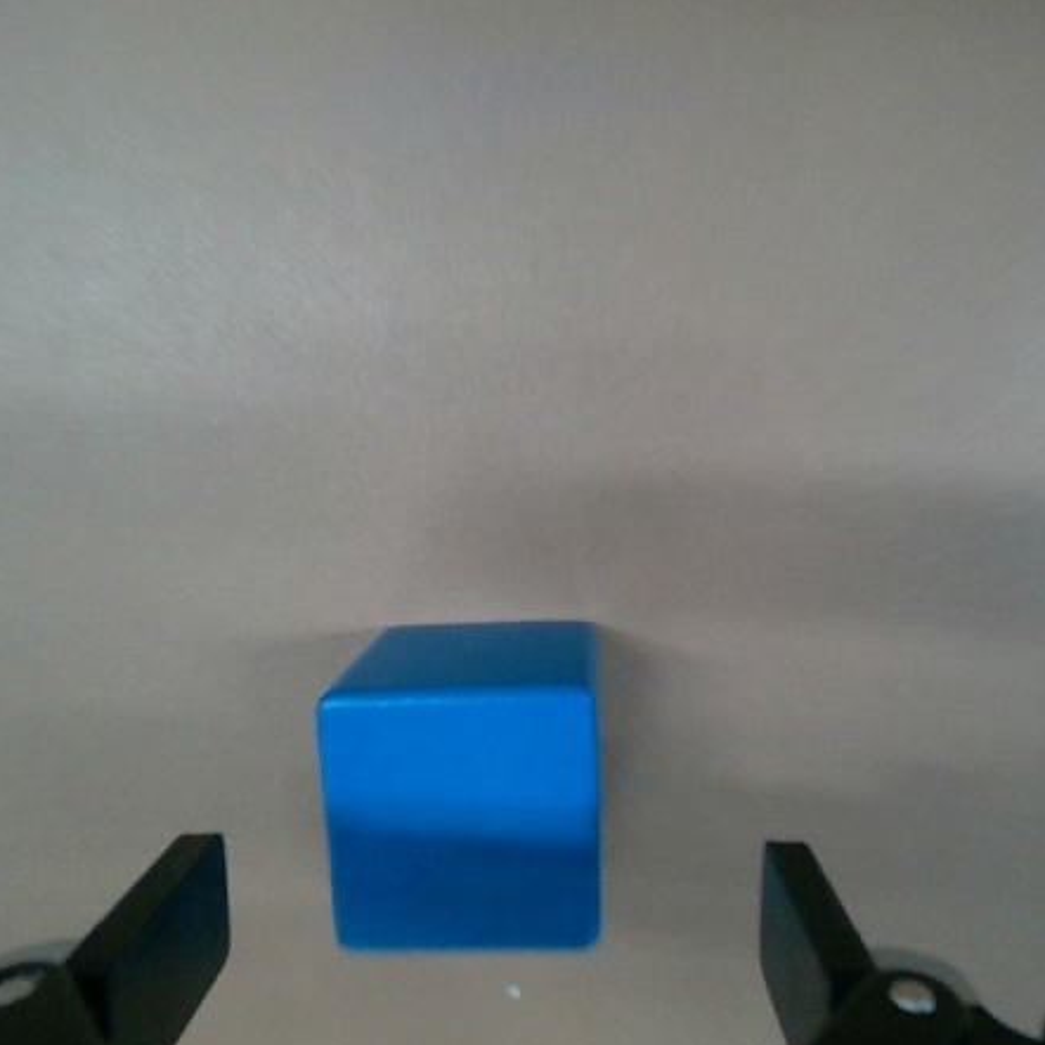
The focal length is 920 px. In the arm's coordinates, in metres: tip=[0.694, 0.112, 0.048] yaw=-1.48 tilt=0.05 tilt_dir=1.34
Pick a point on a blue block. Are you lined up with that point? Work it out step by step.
Blue block: at (464, 786)
Spot straight below the gripper: (503, 863)
Error right in the picture ≈ -0.006 m
Error up in the picture ≈ 0.016 m
Picture right, in the arm's axes = (cos(yaw), sin(yaw)) = (cos(-1.48), sin(-1.48)) = (0.091, -0.996)
Picture up, in the arm's axes = (-sin(yaw), cos(yaw)) = (0.996, 0.091)
Move = error right × picture right + error up × picture up = -0.006 × (0.091, -0.996) + 0.016 × (0.996, 0.091) = (0.015, 0.007) m
Goal = tip + move = (0.694, 0.112) + (0.015, 0.007) = (0.709, 0.119) m
Length of the move = √(0.015² + 0.007²) = 0.017 m
Lined up (within 0.02 m)? 0.017 < 0.02, so yes
